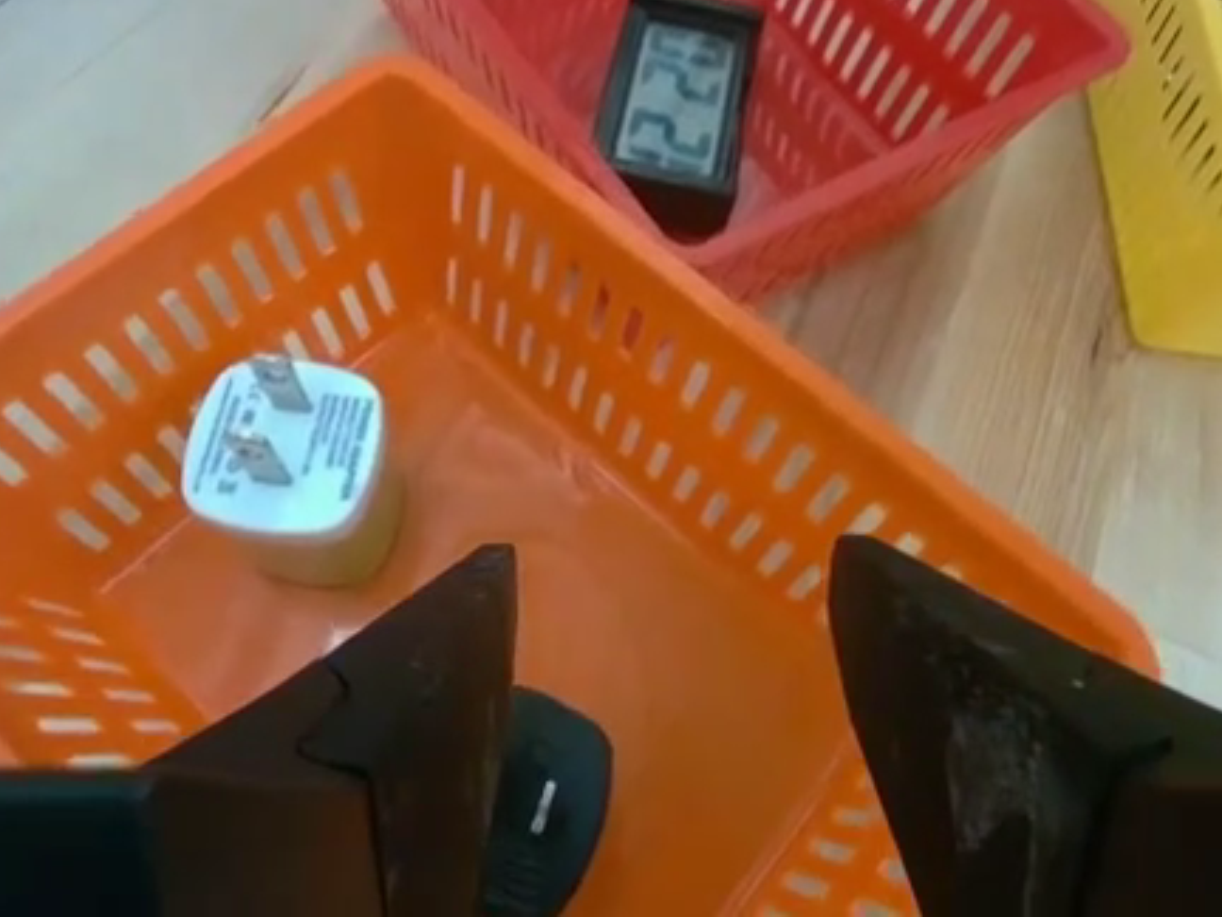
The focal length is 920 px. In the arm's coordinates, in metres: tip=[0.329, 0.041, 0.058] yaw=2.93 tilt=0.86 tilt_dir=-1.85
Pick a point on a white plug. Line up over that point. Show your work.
White plug: pixel (292, 465)
Spot straight below the gripper: (628, 701)
Gap right in the image ≈ -0.058 m
Gap up in the image ≈ 0.029 m
Image right, in the arm's axes = (cos(yaw), sin(yaw)) = (cos(2.93), sin(2.93)) = (-0.978, 0.210)
Image up, in the arm's axes = (-sin(yaw), cos(yaw)) = (-0.210, -0.978)
Move = gap right * image right + gap up * image up = -0.058 * (-0.978, 0.210) + 0.029 * (-0.210, -0.978) = (0.051, -0.041) m
Goal = tip + move = (0.329, 0.041) + (0.051, -0.041) = (0.380, 0.000) m
Distance to move = sqrt(0.051^2 + (-0.041)^2) = 0.065 m
Lined up before the move (within 0.02 m)? 0.065 >= 0.02, so no
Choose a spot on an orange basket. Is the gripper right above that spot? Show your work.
Orange basket: pixel (26, 437)
Spot straight below the gripper: (628, 701)
Gap right in the image ≈ -0.098 m
Gap up in the image ≈ 0.030 m
Image right, in the arm's axes = (cos(yaw), sin(yaw)) = (cos(2.93), sin(2.93)) = (-0.978, 0.210)
Image up, in the arm's axes = (-sin(yaw), cos(yaw)) = (-0.210, -0.978)
Move = gap right * image right + gap up * image up = -0.098 * (-0.978, 0.210) + 0.030 * (-0.210, -0.978) = (0.090, -0.050) m
Goal = tip + move = (0.329, 0.041) + (0.090, -0.050) = (0.419, -0.009) m
Distance to move = sqrt(0.090^2 + (-0.050)^2) = 0.103 m
Lined up (within 0.02 m)? 0.103 >= 0.02, so no
